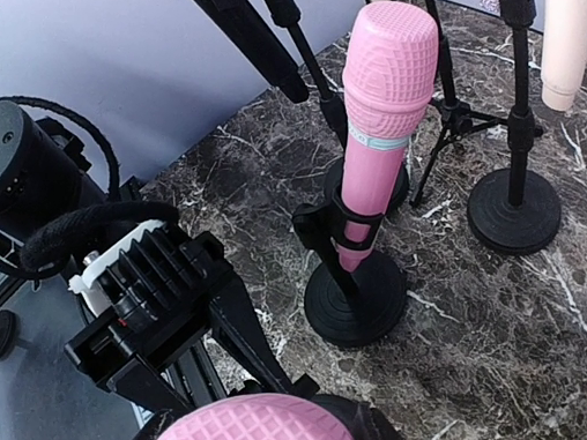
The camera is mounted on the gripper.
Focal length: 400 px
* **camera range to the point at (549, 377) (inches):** 12
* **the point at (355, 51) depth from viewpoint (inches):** 7
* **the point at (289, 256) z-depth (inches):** 19
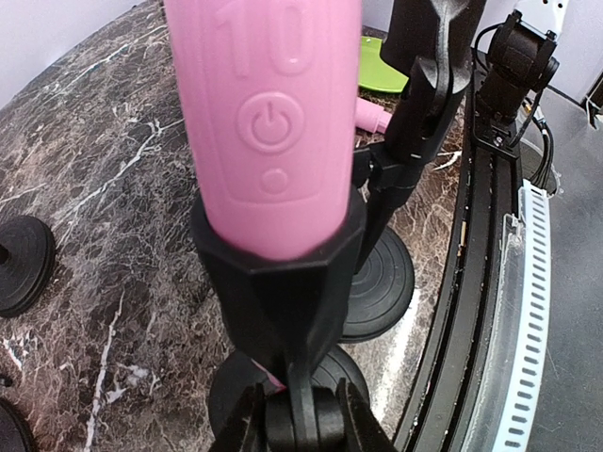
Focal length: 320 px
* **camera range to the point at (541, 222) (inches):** 12
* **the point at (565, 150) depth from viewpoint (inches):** 14
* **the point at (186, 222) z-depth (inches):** 11
